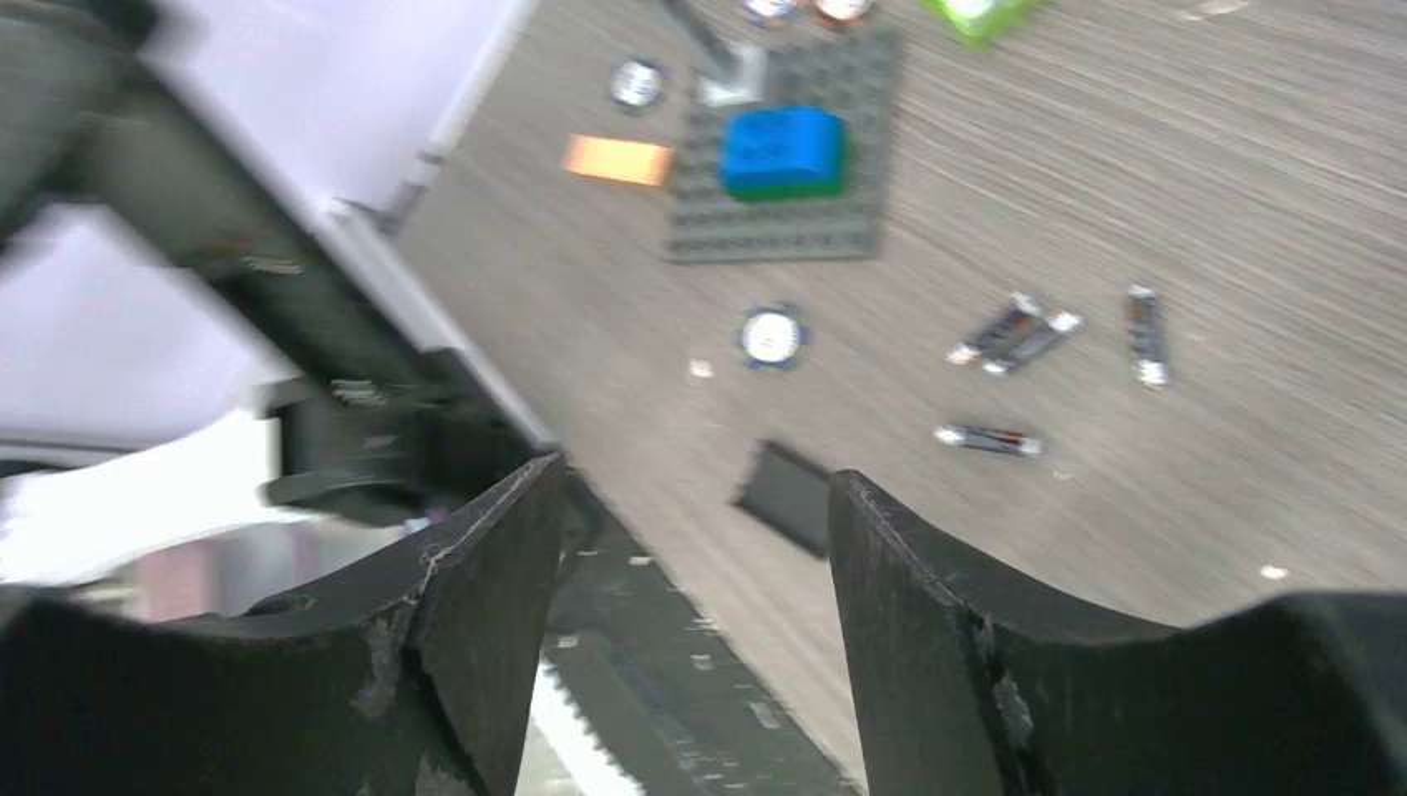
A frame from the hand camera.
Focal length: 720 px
**Question:** Distance of the battery at <1004, 330> relative to the grey baseplate at <837, 75>?
**Answer:** roughly 170 millimeters

**Question:** Is the blue brick's width under 20 millimeters? Answer yes or no.
**Answer:** no

**Question:** Work out how long the blue brick is.
**Answer:** Estimated 62 millimeters.

**Question:** distance from camera to the blue brick?
**Answer:** The blue brick sits about 353 millimeters away.

**Question:** Does the battery at <1004, 330> or the grey baseplate sit farther from the camera?
**Answer:** The grey baseplate sits farther back.

